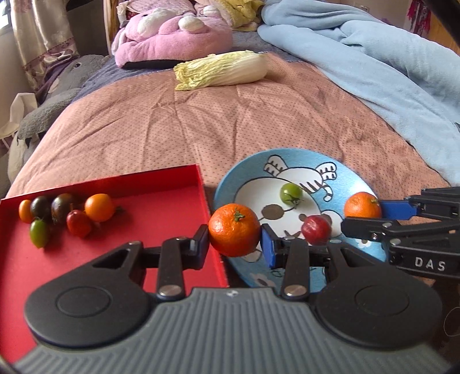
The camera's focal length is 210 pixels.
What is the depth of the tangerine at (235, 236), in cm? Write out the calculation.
Actual span ~ 3.7 cm
Edge pixels: (230, 203), (239, 256)
Apparent span = sqrt((239 - 230)**2 + (256 - 203)**2) = 54 px
Depth = focal length * actual span / apparent span = 210 * 3.7 / 54 = 14.4 cm
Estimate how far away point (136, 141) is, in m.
0.312
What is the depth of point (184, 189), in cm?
25.3
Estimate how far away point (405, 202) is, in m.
0.147
